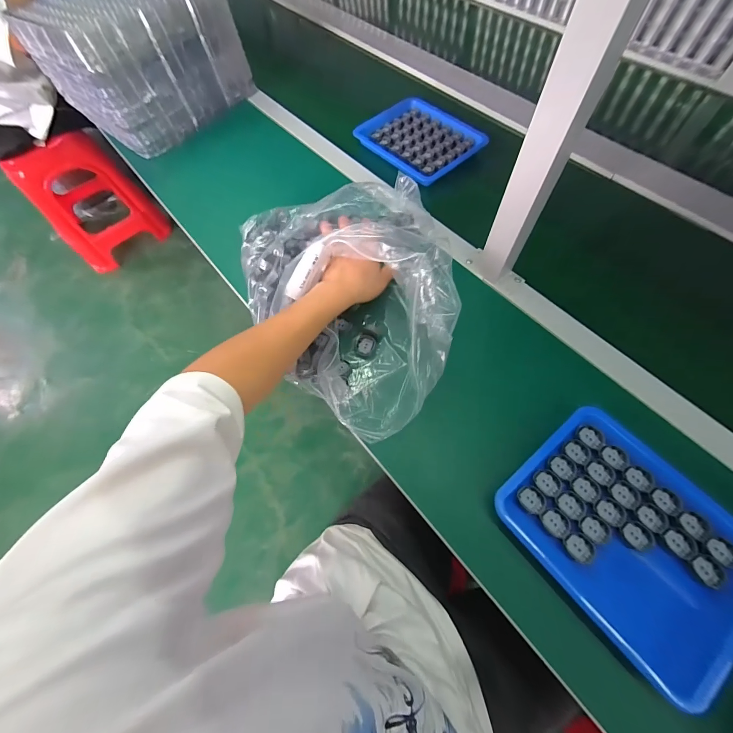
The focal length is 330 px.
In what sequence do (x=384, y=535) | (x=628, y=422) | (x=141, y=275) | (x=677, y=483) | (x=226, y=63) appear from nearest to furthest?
(x=677, y=483)
(x=628, y=422)
(x=384, y=535)
(x=226, y=63)
(x=141, y=275)

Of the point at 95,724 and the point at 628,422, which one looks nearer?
the point at 95,724

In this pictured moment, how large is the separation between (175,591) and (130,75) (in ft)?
2.57

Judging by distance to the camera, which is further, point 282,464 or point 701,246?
point 282,464

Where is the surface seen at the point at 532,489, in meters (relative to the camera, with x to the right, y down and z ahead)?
(0.184, 0.135, 0.365)

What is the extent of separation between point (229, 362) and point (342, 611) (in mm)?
286

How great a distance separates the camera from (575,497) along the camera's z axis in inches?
14.07

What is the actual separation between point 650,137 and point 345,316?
3.125ft

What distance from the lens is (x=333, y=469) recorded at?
101.7 cm

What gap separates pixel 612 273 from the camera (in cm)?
70.9

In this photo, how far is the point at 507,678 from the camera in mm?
429

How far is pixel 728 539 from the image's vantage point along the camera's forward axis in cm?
32.1

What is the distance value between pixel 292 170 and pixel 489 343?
0.59 metres

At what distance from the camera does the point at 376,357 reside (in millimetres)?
453

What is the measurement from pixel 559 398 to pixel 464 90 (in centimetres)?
112.8

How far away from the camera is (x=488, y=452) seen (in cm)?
51.0

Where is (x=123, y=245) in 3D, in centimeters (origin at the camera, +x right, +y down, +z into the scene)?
(-100.7, -50.6, 134.2)

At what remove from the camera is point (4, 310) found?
1.34 meters

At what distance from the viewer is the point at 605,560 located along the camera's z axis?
333 mm

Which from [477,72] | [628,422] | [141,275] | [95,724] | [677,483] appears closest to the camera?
[95,724]

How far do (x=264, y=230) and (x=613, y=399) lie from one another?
55.0 centimetres

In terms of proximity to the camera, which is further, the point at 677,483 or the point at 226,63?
the point at 226,63

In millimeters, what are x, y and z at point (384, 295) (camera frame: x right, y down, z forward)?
(26, -109, 489)
